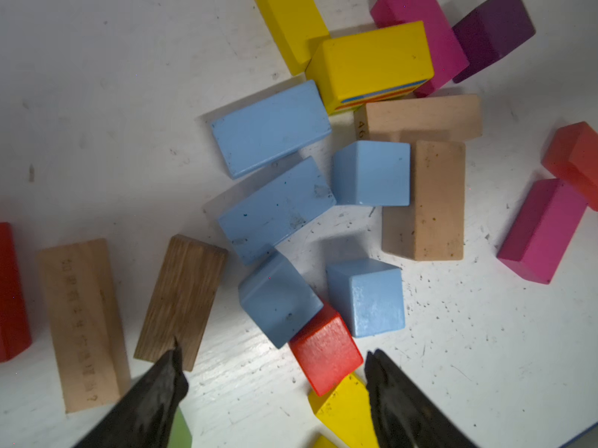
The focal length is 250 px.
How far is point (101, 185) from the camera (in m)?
0.133
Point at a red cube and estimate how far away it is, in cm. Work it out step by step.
Location: (326, 350)
Endpoints: (298, 363), (350, 334)
Span in pixels = sqrt((350 - 298)^2 + (363 - 334)^2) = 60 px
True span: about 2.9 cm
Depth = focal length * true span / span in pixels = 250 * 2.9 / 60 = 12.1 cm
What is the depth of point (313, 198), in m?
0.137
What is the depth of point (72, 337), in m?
0.119
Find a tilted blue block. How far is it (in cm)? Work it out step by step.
Location: (278, 299)
Endpoints: (252, 319), (302, 277)
Span in pixels = sqrt((302 - 252)^2 + (319 - 277)^2) = 65 px
True span: about 3.0 cm
Depth = focal length * true span / span in pixels = 250 * 3.0 / 65 = 11.5 cm
